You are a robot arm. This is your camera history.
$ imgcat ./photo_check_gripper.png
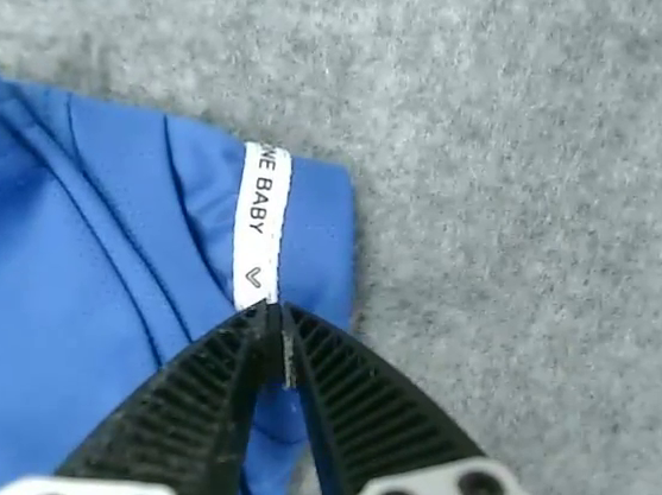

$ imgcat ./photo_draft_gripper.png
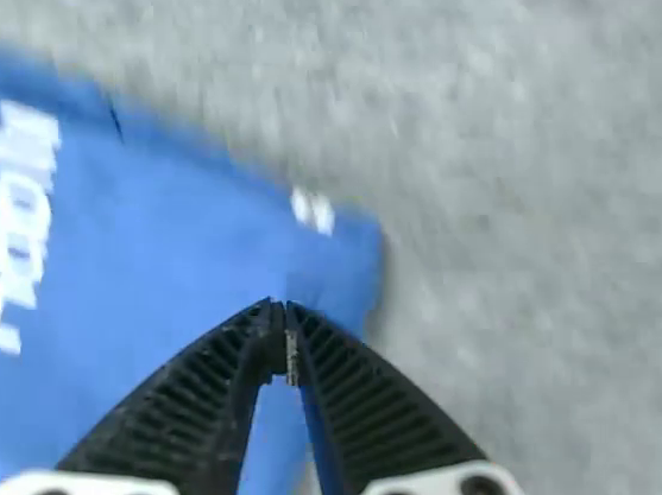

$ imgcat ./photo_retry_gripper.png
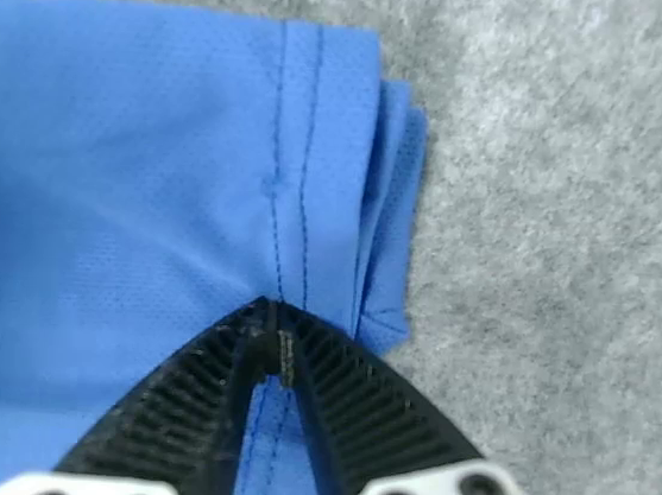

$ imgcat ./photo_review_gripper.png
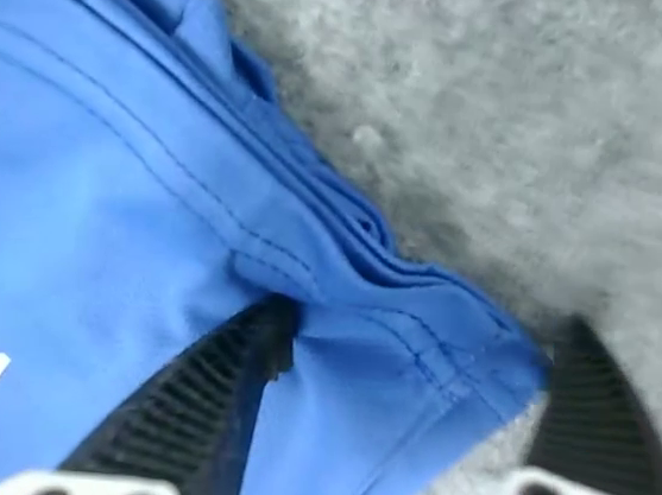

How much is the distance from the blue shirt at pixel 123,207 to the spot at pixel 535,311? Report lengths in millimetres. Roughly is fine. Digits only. 94
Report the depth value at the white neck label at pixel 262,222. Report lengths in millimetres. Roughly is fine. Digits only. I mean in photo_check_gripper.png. 132
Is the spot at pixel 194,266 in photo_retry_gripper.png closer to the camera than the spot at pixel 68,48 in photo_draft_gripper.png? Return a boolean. True
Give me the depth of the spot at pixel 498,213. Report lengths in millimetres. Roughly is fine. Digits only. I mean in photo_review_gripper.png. 113
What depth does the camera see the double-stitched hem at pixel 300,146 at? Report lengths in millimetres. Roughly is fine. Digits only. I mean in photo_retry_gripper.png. 110
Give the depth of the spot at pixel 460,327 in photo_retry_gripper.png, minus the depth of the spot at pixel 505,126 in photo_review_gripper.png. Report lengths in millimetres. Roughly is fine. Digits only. 23
